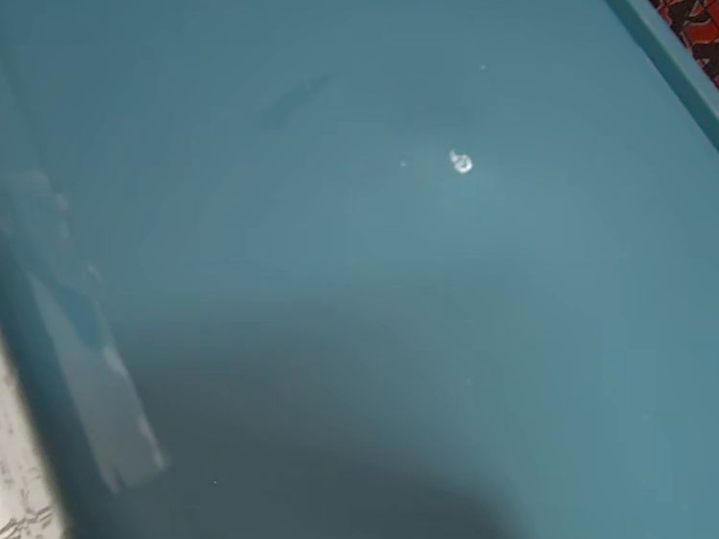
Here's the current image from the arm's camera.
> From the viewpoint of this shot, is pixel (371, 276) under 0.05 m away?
No
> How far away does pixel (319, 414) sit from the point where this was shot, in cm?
Roughly 10 cm.
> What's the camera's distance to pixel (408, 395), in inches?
It's roughly 4 in from the lens.
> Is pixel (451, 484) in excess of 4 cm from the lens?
Yes
